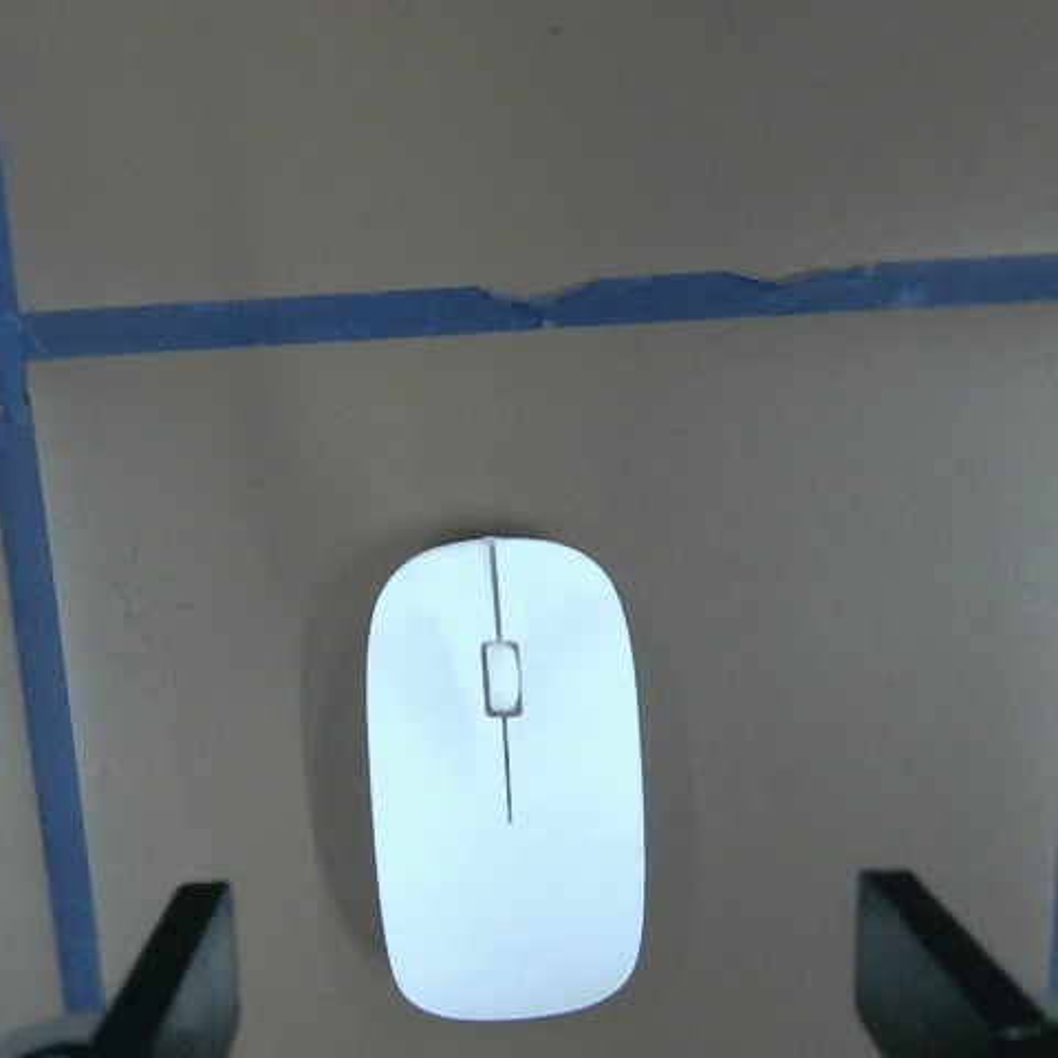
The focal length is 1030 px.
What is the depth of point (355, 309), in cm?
21.8
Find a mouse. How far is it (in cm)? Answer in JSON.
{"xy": [499, 660], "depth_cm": 21.2}
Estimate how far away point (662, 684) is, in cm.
23.5
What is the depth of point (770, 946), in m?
0.247
